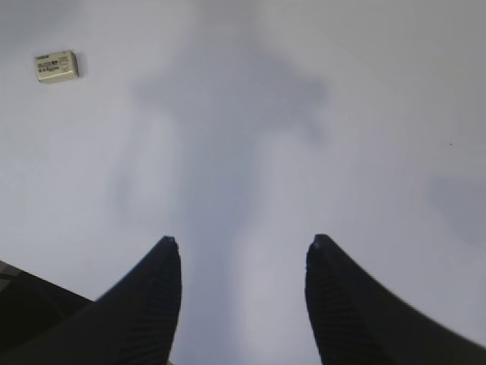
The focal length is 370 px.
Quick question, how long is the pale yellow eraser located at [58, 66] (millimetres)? Approximately 34 mm.
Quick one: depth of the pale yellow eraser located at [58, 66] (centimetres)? Approximately 32.7 cm.
